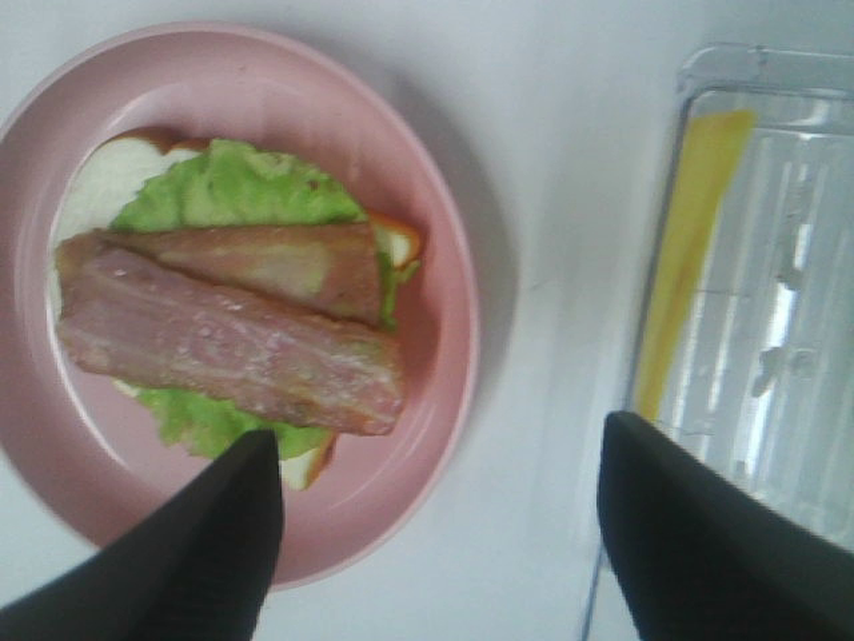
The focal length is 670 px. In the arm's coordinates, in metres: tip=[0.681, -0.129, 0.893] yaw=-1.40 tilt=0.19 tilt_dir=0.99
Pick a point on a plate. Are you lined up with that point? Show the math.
Plate: pixel (84, 446)
Where the gripper would land: (479, 327)
Gap right in the image ≈ -0.163 m
Gap up in the image ≈ -0.064 m
Image right, in the arm's axes = (cos(yaw), sin(yaw)) = (cos(-1.40), sin(-1.40)) = (0.170, -0.985)
Image up, in the arm's axes = (-sin(yaw), cos(yaw)) = (0.985, 0.170)
Move = gap right · image right + gap up · image up = -0.163 · (0.170, -0.985) + (-0.064) · (0.985, 0.170) = (-0.091, 0.150) m
New position = tip + move = (0.681, -0.129) + (-0.091, 0.150) = (0.590, 0.021) m
Length of the move = √((-0.091)² + 0.150²) = 0.175 m
Lined up (within 0.02 m)? 0.175 ≥ 0.02, so no
